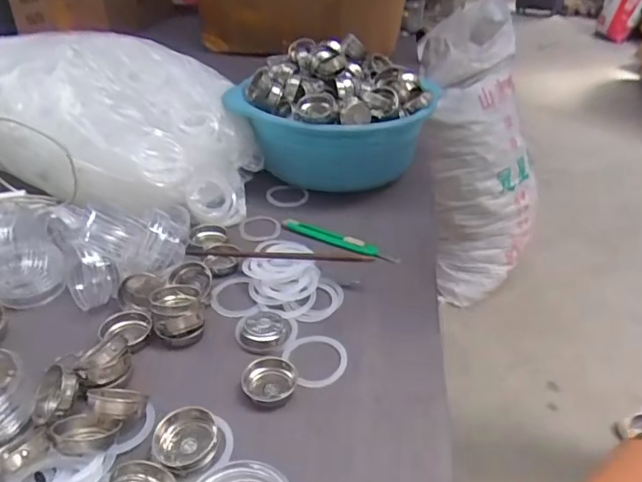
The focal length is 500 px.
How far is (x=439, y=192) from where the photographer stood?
140.2 cm

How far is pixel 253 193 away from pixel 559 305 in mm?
1233

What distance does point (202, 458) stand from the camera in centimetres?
36.4

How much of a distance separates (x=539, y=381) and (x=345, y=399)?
3.689 ft

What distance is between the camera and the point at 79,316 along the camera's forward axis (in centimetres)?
48.8

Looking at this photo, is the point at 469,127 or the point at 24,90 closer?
the point at 24,90

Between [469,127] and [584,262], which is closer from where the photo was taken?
[469,127]

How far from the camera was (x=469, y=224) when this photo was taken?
4.873 ft

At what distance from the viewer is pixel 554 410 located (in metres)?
1.293

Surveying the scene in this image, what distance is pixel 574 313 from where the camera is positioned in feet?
4.989

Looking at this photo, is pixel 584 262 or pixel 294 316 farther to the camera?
pixel 584 262

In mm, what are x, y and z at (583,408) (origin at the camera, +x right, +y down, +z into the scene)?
(696, 444, 1293)

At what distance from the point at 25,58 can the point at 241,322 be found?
0.464 metres

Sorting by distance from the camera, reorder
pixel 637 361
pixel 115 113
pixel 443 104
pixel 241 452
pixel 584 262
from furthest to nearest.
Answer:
pixel 584 262 > pixel 637 361 > pixel 443 104 > pixel 115 113 > pixel 241 452

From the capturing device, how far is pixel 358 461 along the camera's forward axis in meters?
0.366

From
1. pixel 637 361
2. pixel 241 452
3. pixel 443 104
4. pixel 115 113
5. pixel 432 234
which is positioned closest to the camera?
pixel 241 452

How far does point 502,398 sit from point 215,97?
1.069m

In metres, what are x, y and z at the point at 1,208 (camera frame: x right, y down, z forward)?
(-0.336, -0.034, 0.538)

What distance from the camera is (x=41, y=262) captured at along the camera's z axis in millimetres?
520

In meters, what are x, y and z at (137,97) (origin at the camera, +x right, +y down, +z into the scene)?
(-0.230, -0.181, 0.635)

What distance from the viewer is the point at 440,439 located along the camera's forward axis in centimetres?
37.9

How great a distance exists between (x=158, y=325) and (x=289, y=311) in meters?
0.123

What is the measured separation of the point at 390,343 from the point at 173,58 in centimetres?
50.4
